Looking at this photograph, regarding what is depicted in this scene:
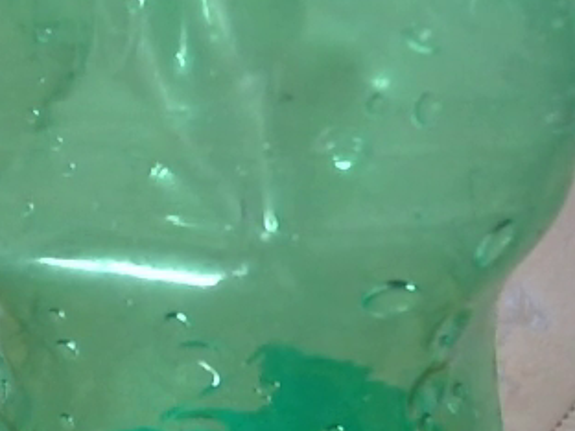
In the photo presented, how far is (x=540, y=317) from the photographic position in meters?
0.382

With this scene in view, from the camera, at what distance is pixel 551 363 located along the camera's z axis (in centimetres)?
37.8

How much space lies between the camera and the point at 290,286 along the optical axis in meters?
0.052

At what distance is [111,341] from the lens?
0.177ft

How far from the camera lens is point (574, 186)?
39.8cm

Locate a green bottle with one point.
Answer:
(240,221)

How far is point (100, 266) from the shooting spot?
5.4cm
